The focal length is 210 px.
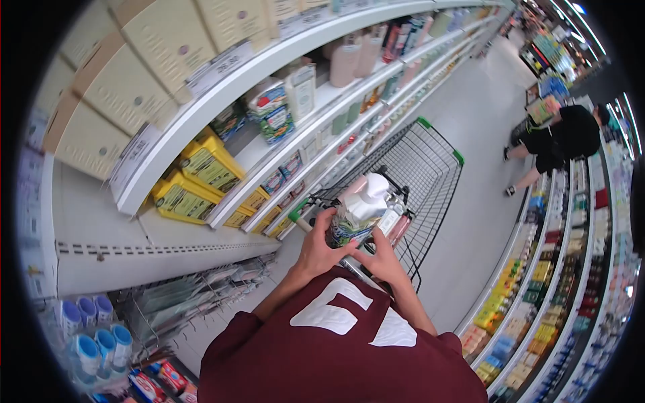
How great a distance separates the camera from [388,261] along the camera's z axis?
40.1 cm

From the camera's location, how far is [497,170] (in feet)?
6.236

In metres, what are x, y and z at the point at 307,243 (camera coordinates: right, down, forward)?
(-0.049, 0.072, 0.396)

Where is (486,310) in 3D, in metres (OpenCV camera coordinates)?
(1.375, 0.934, 1.273)

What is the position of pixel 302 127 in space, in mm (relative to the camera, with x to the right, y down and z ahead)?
(-83, -220, 543)

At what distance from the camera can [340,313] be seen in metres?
0.289

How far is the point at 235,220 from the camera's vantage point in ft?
2.241

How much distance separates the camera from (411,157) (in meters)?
1.191

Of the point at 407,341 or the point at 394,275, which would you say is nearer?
the point at 407,341

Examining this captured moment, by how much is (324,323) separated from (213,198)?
0.376 m

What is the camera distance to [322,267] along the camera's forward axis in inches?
15.21

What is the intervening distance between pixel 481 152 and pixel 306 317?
2.604 metres

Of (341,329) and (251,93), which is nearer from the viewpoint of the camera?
(341,329)

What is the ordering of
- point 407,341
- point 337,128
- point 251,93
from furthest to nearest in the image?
point 337,128, point 251,93, point 407,341

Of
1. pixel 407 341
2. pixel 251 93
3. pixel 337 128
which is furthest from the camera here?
pixel 337 128

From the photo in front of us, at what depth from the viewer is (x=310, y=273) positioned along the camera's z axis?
38.6 centimetres

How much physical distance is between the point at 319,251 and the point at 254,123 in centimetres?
37.9

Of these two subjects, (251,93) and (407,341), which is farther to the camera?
(251,93)

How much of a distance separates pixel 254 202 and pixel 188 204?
0.334m

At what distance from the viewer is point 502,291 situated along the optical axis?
128.1cm

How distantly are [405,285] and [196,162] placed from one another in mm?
482

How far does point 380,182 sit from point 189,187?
1.187 feet

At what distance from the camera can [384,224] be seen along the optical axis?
3.238 ft
